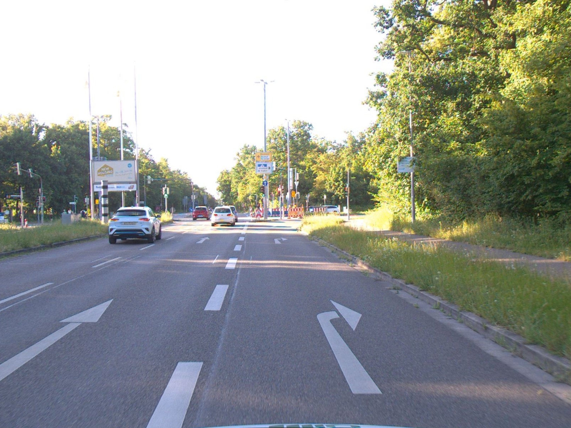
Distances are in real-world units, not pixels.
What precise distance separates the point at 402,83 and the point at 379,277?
1738 centimetres

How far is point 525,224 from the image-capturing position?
19788 mm

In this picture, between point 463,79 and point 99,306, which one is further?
point 463,79

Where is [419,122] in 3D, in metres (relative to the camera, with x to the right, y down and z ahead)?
(7.32, -4.78, 31.36)

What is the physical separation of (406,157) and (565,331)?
23587mm

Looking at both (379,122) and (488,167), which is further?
(379,122)

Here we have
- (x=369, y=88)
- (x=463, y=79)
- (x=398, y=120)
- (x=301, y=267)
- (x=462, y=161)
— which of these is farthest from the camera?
(x=369, y=88)

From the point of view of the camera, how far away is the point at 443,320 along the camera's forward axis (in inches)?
324

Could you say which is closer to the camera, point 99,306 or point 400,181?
point 99,306

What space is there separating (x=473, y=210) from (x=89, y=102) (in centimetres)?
2901

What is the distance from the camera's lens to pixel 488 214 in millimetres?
22295

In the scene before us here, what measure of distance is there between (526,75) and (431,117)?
9.76 metres

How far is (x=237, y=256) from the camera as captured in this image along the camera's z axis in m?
18.3

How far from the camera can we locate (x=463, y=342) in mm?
6802

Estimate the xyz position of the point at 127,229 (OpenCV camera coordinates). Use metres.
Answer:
(-6.29, 0.61, 22.91)

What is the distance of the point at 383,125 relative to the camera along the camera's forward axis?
34.0 metres

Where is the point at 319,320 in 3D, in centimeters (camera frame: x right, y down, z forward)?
(47, 143, 810)

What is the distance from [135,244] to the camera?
79.5ft

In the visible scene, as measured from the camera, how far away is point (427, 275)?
10463mm

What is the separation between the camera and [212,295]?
10.5 meters

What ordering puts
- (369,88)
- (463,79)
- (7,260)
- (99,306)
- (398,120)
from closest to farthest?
(99,306), (7,260), (463,79), (398,120), (369,88)

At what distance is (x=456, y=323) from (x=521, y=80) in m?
17.4

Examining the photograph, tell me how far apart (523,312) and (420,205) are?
89.3 feet
